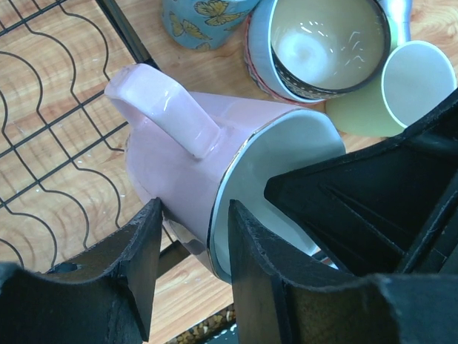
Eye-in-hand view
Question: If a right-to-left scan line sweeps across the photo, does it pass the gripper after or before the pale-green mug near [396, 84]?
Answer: after

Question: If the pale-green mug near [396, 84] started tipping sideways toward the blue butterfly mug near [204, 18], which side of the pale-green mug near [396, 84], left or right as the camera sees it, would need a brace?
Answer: left

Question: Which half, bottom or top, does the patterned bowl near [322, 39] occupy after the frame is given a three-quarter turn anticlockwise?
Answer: bottom

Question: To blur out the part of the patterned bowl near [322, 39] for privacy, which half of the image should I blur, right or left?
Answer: right

